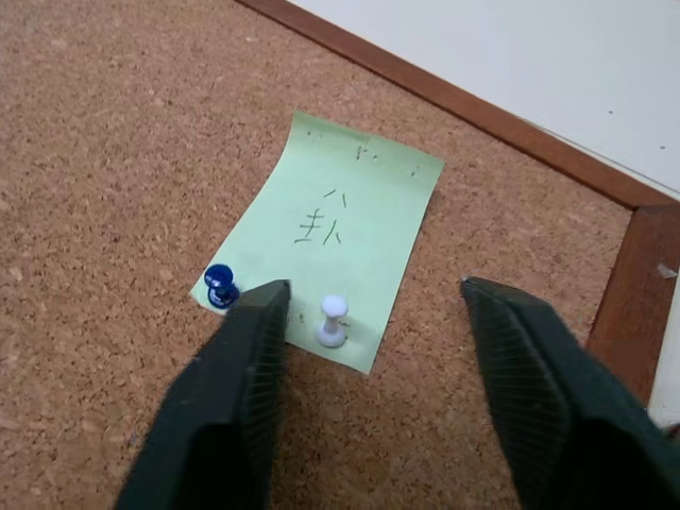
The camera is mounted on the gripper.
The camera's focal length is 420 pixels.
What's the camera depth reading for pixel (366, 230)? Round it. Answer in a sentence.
It's 13 cm away.
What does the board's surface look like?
It is brown cork with a speckled, grainy texture.
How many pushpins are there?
Two
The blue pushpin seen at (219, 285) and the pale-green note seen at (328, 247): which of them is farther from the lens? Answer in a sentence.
The farther one is the pale-green note.
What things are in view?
Cork board, wooden frame, green paper note, two pushpins, black gripper fingers
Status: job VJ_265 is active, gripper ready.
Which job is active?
The active job is VJ_265.
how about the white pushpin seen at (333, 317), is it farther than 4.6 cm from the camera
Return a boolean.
true
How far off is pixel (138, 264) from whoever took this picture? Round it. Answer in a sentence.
I'd estimate 11 cm.
